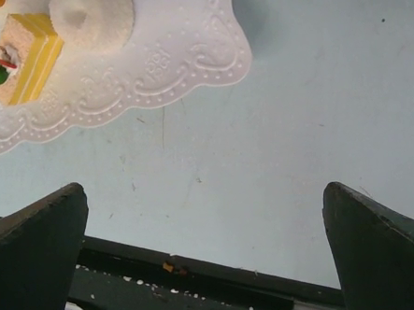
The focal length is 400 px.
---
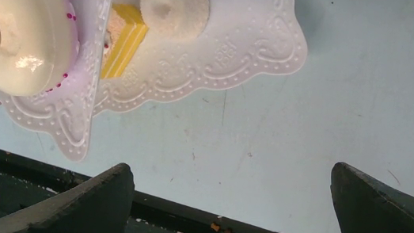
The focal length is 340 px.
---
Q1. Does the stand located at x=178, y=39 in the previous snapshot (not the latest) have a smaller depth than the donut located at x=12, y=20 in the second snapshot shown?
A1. No

